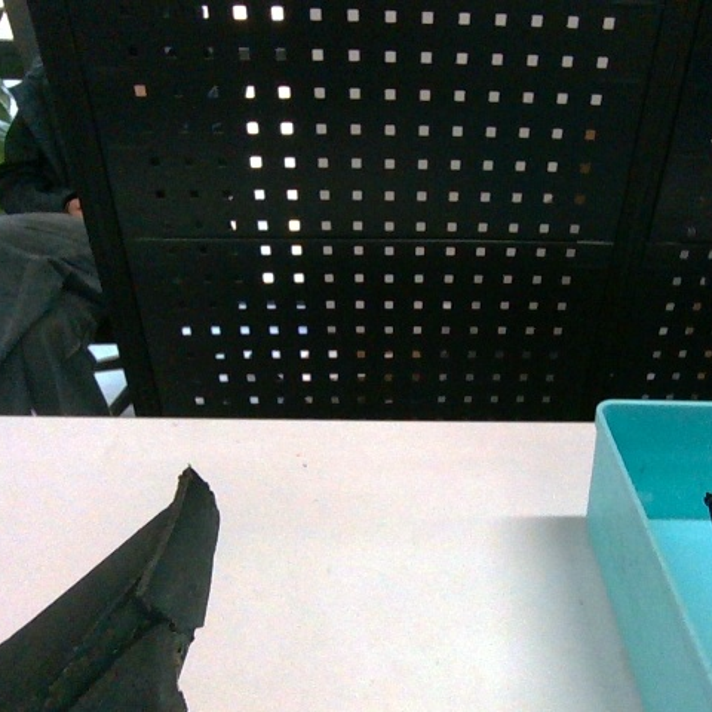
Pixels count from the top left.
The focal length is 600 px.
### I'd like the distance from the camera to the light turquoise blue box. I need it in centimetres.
25.7

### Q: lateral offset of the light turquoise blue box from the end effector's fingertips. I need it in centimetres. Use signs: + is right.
+10.4

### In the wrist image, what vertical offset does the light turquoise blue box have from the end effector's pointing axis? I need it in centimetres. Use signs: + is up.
-15.7

